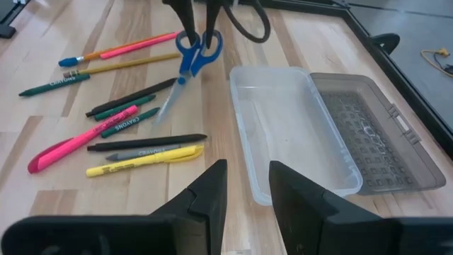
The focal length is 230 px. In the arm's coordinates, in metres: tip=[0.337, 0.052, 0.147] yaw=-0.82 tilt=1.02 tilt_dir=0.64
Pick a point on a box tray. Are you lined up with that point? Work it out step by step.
Box tray: pixel (289, 127)
Where the gripper would land if lowered straight down: (209, 242)
Gap right in the image ≈ 0.111 m
Gap up in the image ≈ 0.160 m
Image right, in the arm's axes = (cos(yaw), sin(yaw)) = (cos(-0.82), sin(-0.82)) = (0.682, -0.731)
Image up, in the arm's axes = (-sin(yaw), cos(yaw)) = (0.731, 0.682)
Move = gap right × image right + gap up × image up = 0.111 × (0.682, -0.731) + 0.160 × (0.731, 0.682) = (0.193, 0.028) m
New position = tip + move = (0.337, 0.052) + (0.193, 0.028) = (0.530, 0.080) m
Length of the move = √(0.193² + 0.028²) = 0.195 m
Lined up (within 0.02 m)? 0.195 ≥ 0.02, so no
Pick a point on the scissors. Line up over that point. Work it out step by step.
Scissors: pixel (195, 52)
Where the gripper would land if lowered straight down: (209, 242)
Gap right in the image ≈ -0.041 m
Gap up in the image ≈ 0.242 m
Image right, in the arm's axes = (cos(yaw), sin(yaw)) = (cos(-0.82), sin(-0.82)) = (0.682, -0.731)
Image up, in the arm's axes = (-sin(yaw), cos(yaw)) = (0.731, 0.682)
Move = gap right × image right + gap up × image up = -0.041 × (0.682, -0.731) + 0.242 × (0.731, 0.682) = (0.149, 0.195) m
New position = tip + move = (0.337, 0.052) + (0.149, 0.195) = (0.486, 0.247) m
Length of the move = √(0.149² + 0.195²) = 0.245 m
Lined up already (within 0.02 m)? 0.245 ≥ 0.02, so no
